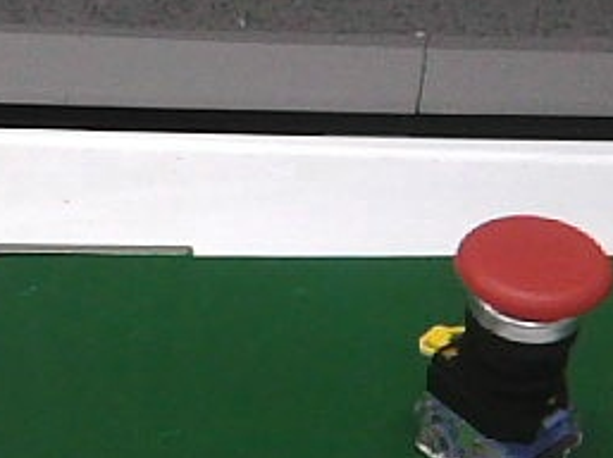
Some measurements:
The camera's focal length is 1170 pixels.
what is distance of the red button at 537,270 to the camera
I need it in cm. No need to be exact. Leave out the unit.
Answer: 30
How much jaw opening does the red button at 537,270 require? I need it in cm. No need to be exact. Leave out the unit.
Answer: 4
